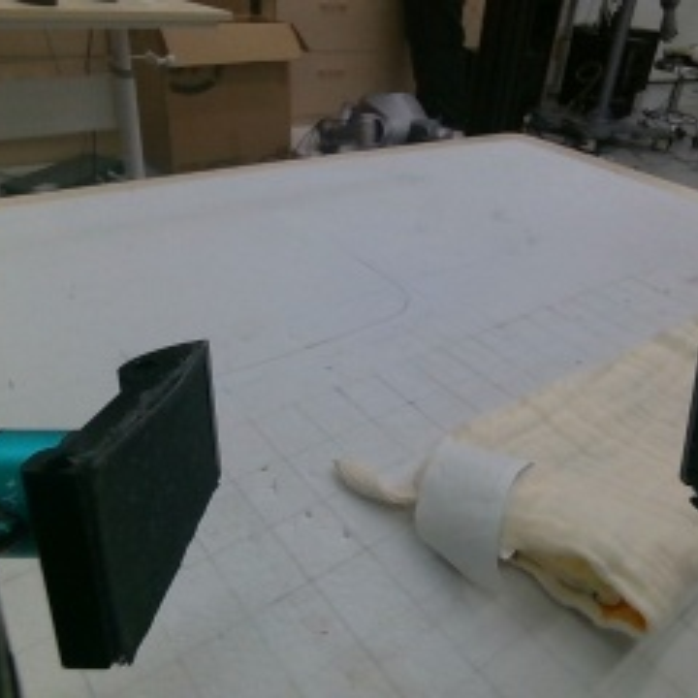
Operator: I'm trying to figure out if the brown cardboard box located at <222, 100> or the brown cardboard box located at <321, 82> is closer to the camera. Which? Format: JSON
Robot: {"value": "brown cardboard box located at <222, 100>"}
